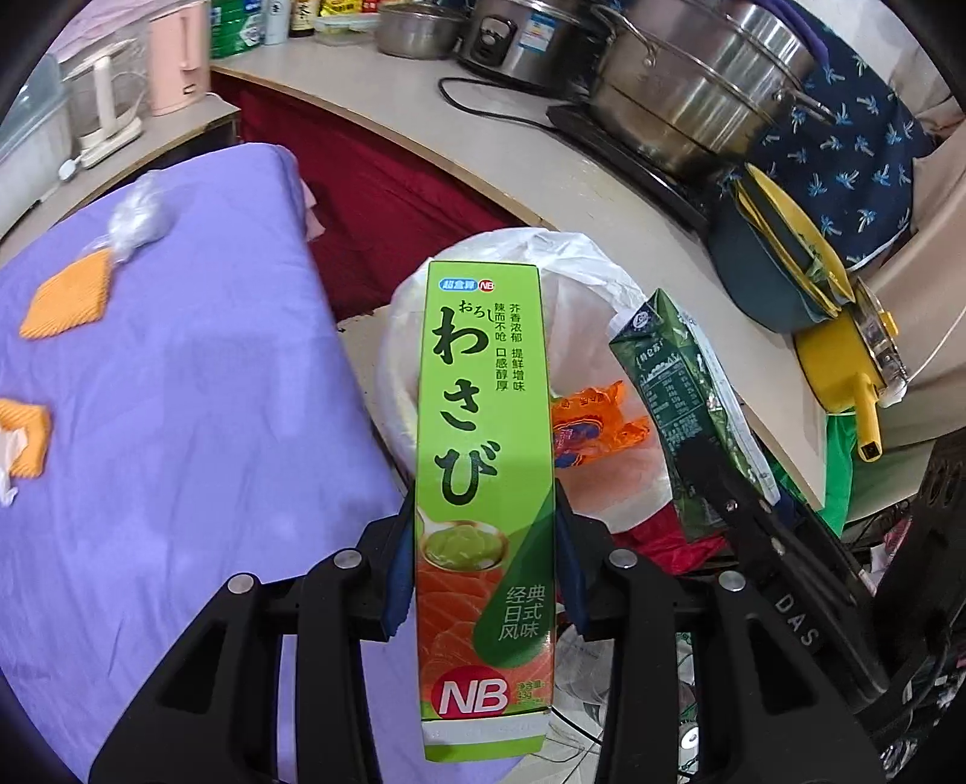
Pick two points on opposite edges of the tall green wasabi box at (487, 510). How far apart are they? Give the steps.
True span: about 3.9 cm
Endpoints: (415, 510), (555, 510)
Span in the image = 555 - 415 = 140 px
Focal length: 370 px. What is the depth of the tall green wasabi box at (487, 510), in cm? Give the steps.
Distance from the camera = focal length * true span / span in the image = 370 * 3.9 / 140 = 10.3 cm
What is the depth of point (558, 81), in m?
0.51
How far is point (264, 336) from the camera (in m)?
0.24
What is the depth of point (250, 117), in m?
0.53
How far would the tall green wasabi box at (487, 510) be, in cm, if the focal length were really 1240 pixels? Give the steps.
Distance from the camera = focal length * true span / span in the image = 1240 * 3.9 / 140 = 34.5 cm
